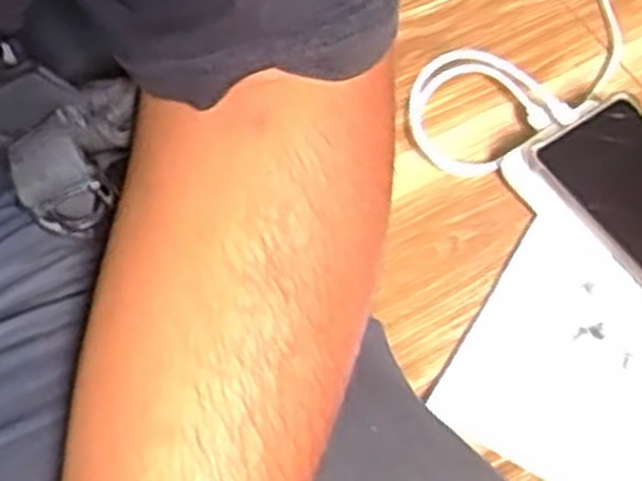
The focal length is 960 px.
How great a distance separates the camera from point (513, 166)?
576 millimetres

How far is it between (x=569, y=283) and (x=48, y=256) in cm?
30.4

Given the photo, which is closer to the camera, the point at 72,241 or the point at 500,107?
the point at 72,241

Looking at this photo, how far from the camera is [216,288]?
28.6 centimetres

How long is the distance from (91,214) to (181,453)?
5.05 inches

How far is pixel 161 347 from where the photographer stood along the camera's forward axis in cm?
28.4

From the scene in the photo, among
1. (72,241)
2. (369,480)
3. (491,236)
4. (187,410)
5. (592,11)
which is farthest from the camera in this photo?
(592,11)

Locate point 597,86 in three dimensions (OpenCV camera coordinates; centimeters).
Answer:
(18.7, -10.5, 64.2)

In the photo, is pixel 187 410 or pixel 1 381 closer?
pixel 187 410

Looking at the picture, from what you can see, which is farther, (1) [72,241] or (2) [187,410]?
(1) [72,241]

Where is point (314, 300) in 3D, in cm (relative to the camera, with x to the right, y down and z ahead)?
(-0.2, 1.8, 29.0)

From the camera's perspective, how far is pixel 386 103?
32.1cm

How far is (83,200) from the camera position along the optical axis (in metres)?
0.370

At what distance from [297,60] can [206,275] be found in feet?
0.231

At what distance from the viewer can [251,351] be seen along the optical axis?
0.281m

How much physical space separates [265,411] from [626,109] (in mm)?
375

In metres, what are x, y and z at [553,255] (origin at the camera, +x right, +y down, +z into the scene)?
(0.137, 0.009, 0.560)

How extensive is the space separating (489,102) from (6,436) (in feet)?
1.279

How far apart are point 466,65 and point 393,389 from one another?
0.278 meters

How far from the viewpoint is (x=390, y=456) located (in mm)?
345

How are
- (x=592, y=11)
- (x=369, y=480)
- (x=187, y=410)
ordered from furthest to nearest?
1. (x=592, y=11)
2. (x=369, y=480)
3. (x=187, y=410)

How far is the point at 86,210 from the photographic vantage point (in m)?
0.371

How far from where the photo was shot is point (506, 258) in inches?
22.13
